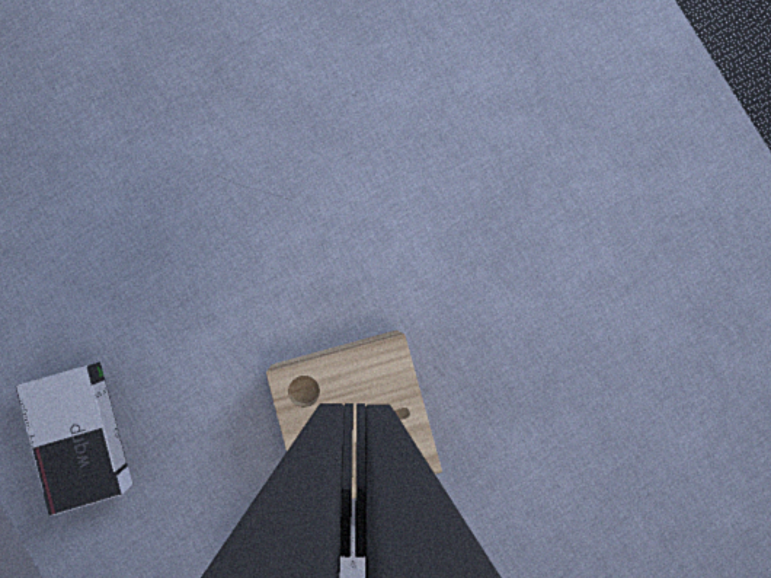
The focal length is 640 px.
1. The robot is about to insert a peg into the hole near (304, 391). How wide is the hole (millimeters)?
18 millimetres
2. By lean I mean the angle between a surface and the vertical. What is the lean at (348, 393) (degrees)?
90 deg
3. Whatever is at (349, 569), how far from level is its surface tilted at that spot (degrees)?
90 deg
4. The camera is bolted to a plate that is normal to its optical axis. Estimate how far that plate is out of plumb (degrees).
84 deg
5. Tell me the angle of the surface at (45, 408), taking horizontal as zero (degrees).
0 deg
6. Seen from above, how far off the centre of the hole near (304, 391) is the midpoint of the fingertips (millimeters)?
31 millimetres
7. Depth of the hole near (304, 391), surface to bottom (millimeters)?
15 millimetres
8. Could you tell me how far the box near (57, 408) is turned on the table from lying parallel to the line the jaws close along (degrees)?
73 deg
